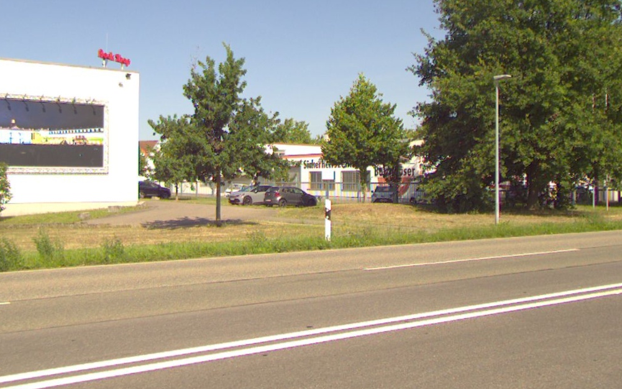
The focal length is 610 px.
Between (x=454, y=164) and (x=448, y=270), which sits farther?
(x=454, y=164)

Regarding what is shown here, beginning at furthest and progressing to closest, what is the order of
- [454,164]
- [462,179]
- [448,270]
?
[454,164], [462,179], [448,270]

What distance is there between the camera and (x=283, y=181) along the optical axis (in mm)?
52617

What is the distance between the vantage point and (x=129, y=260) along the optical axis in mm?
10732

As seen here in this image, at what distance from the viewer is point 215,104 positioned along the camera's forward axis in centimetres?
2115

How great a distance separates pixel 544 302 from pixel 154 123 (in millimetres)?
18474

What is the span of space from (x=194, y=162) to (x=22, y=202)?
18.6 m

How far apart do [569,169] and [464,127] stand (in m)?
5.26

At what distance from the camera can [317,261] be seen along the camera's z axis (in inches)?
427

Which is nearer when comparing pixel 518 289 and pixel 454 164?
pixel 518 289

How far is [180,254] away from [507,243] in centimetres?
755

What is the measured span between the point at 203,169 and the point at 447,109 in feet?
63.1

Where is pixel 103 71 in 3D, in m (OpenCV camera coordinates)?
(-13.25, -7.59, 37.37)

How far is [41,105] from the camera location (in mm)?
34871

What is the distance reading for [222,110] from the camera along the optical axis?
21807 millimetres

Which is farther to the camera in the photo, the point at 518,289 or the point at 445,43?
the point at 445,43

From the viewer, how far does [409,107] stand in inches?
1444

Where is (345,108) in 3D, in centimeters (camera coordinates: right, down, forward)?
(193, -488, 3664)

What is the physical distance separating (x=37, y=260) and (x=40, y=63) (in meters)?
28.5

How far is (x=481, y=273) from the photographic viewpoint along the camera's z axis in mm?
9589

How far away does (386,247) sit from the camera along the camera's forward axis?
13.6 meters

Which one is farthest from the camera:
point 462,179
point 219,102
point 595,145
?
point 462,179

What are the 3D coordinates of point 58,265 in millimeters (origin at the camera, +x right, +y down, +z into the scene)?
(-4374, 1194, 10119)
